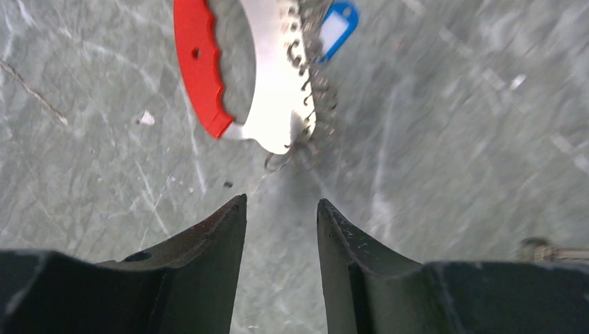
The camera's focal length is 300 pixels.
How far is the spot at pixel [301, 161] from me, looking through this camera? A rough figure will do. Use a full sentence.
In this image, the depth of the spot at pixel [301, 161] is roughly 0.22 m.
Which is the closer of the two, the spot at pixel [264, 17] or the spot at pixel [64, 181]? Use a full sentence.
Of the spot at pixel [264, 17] and the spot at pixel [64, 181], the shallower in depth is the spot at pixel [264, 17].
What's the distance to the silvery coil located at [305, 61] from the camera position? A rough figure will do. Use a full sentence.
The camera is separated from the silvery coil located at [305, 61] by 0.20 m.
Estimate how far from the lens the blue-tagged key located at [338, 24] is. A rough figure will do. Use a full sentence.
The distance between the lens and the blue-tagged key located at [338, 24] is 0.20 m.
The spot at pixel [575, 29] closer than 0.13 m to the lens?
Nope
the depth at the spot at pixel [285, 190]? A rough figure will do. Use a full sentence.
The depth of the spot at pixel [285, 190] is 0.22 m.
If I'm looking through this camera, how far away is the spot at pixel [310, 21]? A rough figure will do. Use a full sentence.
The spot at pixel [310, 21] lies at roughly 0.20 m from the camera.
how about the spot at pixel [533, 64], is it farther than 0.12 m from the camera
Yep
